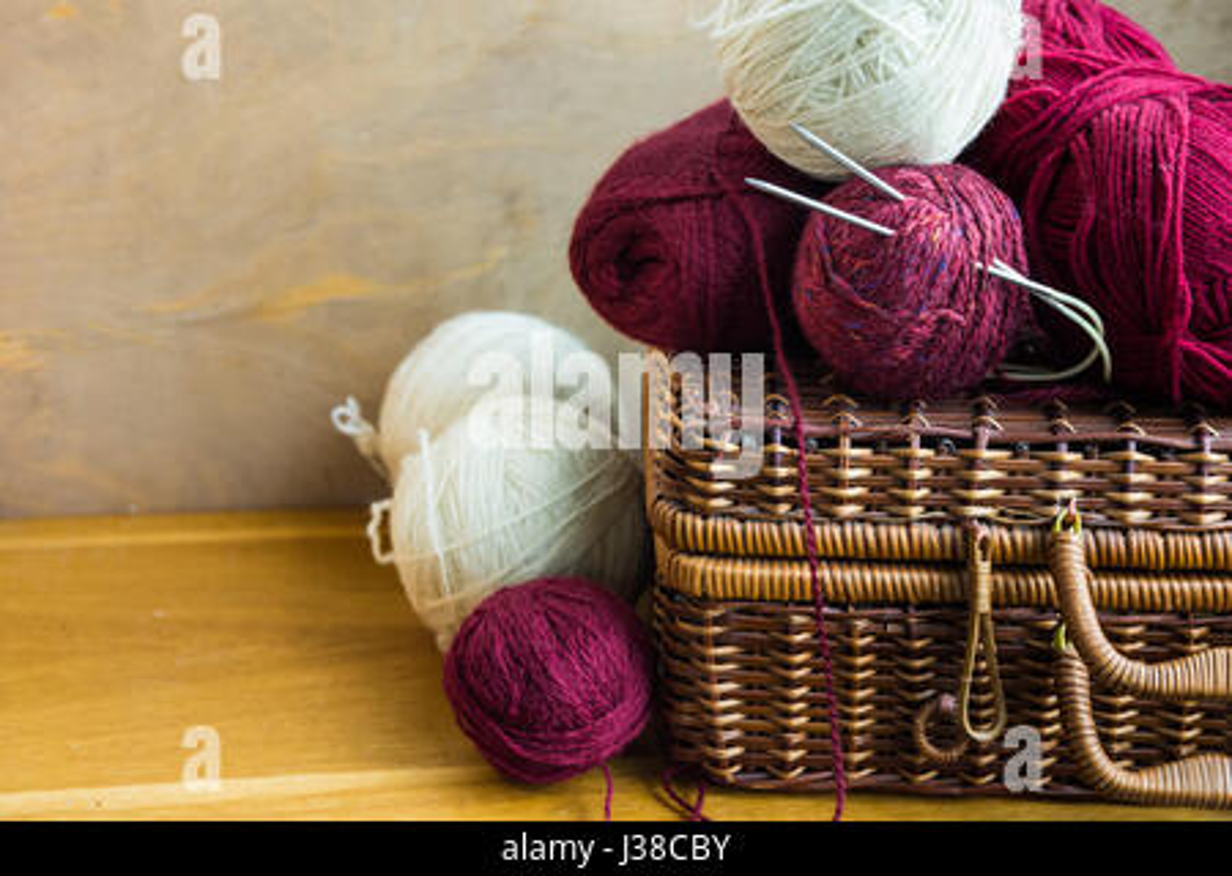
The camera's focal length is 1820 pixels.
> How long is the basket latch at column 970, row 658 from one end to the other?
[1] 8.4cm
[2] 15.8cm
[3] 29.7cm
[1]
> Please work out how wide the dark red yarn ball at column 688, row 236 is.
[1] 9.2cm
[2] 5.9cm
[1]
> Depth estimate for the pair of knitting needles at column 995, row 269, please.
[1] 277.1cm
[2] 133.4cm
[3] 64.3cm
[3]
> Range to the dark red yarn ball at column 688, row 236?
[1] 47.9cm
[2] 68.9cm
[2]
